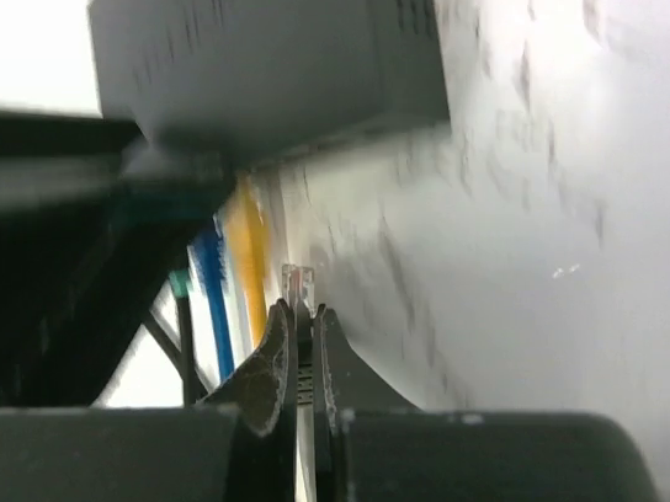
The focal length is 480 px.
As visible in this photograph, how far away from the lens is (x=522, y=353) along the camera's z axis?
109 mm

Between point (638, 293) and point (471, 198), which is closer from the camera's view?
point (638, 293)

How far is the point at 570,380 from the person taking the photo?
4.01 inches

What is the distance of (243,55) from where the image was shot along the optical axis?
5.08 inches

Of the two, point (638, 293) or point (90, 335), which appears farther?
point (90, 335)

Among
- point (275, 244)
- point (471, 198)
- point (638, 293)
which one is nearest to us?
point (638, 293)

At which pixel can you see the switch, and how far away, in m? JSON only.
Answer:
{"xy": [270, 55], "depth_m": 0.121}

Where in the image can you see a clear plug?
[299,283]

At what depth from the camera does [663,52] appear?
8.5cm

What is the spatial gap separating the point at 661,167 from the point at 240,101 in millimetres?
99

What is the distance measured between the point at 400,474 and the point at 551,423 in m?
0.011

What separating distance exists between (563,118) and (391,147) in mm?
44

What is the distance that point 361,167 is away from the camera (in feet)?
0.449

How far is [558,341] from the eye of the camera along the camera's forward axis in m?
0.103

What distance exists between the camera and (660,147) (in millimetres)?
86

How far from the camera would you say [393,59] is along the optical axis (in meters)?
0.102

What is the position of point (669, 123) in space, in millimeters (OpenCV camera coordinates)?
(58, -22, 85)

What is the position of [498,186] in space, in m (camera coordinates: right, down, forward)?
(0.036, -0.014, 0.109)

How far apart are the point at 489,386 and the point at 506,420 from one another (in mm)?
87
